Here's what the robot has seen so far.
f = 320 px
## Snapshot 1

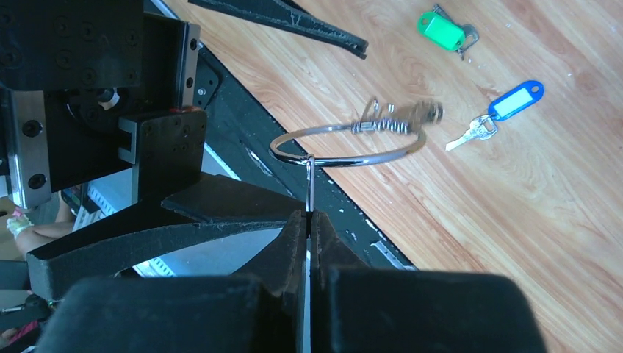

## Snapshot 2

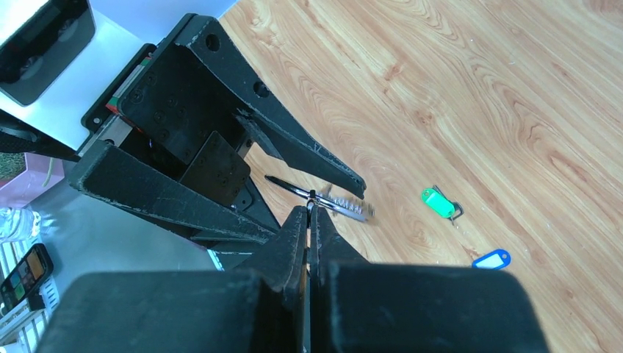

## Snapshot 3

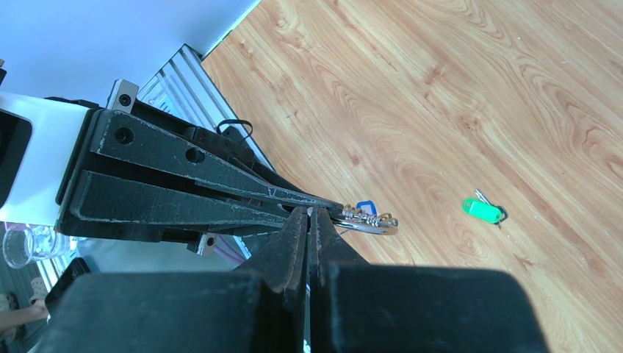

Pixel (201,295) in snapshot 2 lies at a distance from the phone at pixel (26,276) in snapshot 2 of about 85.4 centimeters.
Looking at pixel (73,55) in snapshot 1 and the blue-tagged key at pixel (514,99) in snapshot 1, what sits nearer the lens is pixel (73,55) in snapshot 1.
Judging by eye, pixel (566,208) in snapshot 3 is 39.6 centimeters from the camera.
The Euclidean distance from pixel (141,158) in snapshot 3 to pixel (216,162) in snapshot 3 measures 3.4 centimeters.
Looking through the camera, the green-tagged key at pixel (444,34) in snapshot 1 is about 30.1 centimeters away.
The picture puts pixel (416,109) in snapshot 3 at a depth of 46.9 centimeters.
